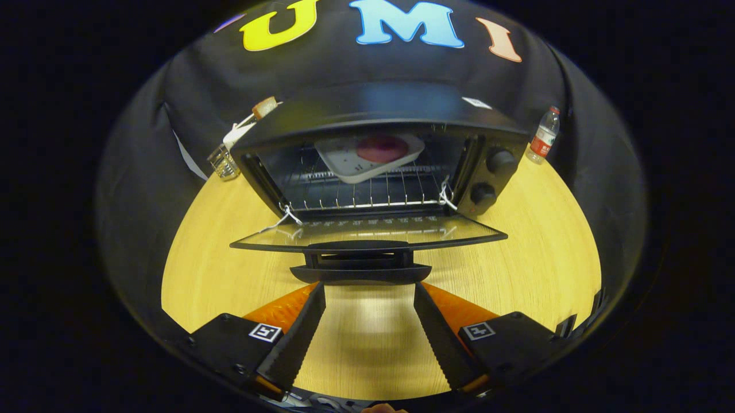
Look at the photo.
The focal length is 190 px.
How distant is pixel <488, 203> from the white plate at <367, 158>? Answer in a sentence. Answer: The 3D distance between the white plate at <367, 158> and pixel <488, 203> comes to 204 millimetres.
Which of these two is further from the camera: the toaster oven door at <367, 232>, the white plate at <367, 158>? Answer in a sentence. Answer: Of the two, the toaster oven door at <367, 232> and the white plate at <367, 158>, the farther is the white plate.
distance from camera to pixel <370, 167>? Answer in a sentence. Answer: The distance between the lens and pixel <370, 167> is 283 millimetres.
Which is closer to the camera if you compare pixel <488, 203> and pixel <366, 131>? Answer in a sentence. Answer: Out of pixel <488, 203> and pixel <366, 131>, closest to the camera is pixel <366, 131>.
Quick check: how far is the toaster oven door at <367, 232> from the worktop at <218, 252>? Answer in a sentence. Answer: The worktop at <218, 252> lies at a distance from the toaster oven door at <367, 232> of about 278 millimetres.
what is distance of the worktop at <218, 252> to the camera
Answer in a sentence. Answer: From the viewpoint of this photo, the worktop at <218, 252> is 236 millimetres away.
Work out how far pixel <270, 189> is from the camera's viewpoint. Answer in a sentence. Answer: The camera sees pixel <270, 189> at a depth of 207 millimetres.
Checking: how far is pixel <421, 207> from my camera right now? Answer in a sentence. Answer: Relative to the camera, pixel <421, 207> sits at a depth of 264 millimetres.
